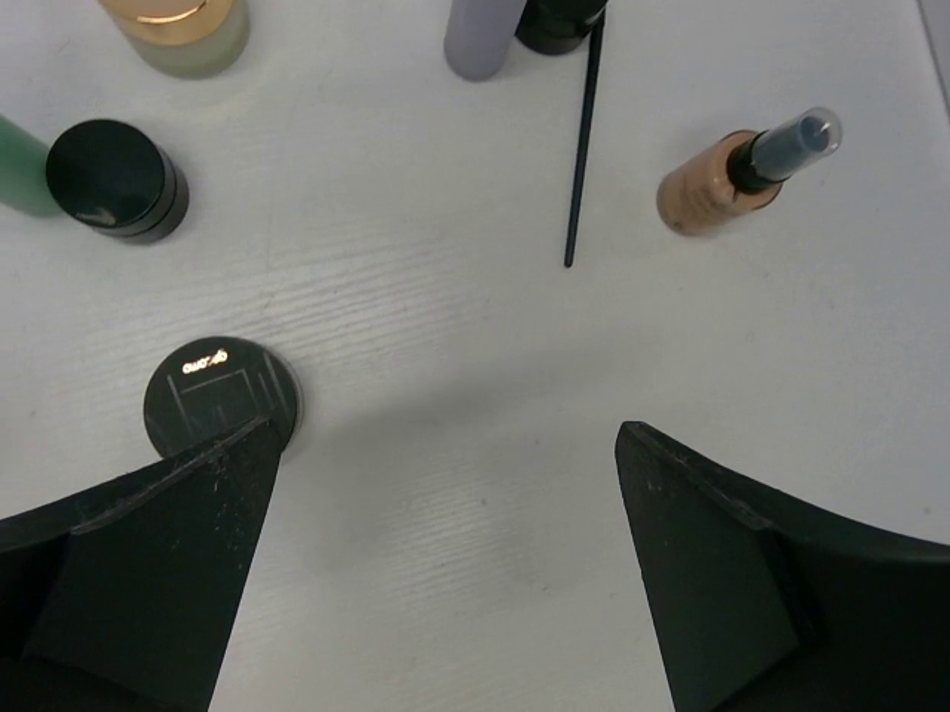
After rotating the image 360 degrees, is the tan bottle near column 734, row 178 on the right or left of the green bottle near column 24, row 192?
right
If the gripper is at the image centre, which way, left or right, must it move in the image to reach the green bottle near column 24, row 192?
left
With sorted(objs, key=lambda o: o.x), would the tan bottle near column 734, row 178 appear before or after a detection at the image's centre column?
after
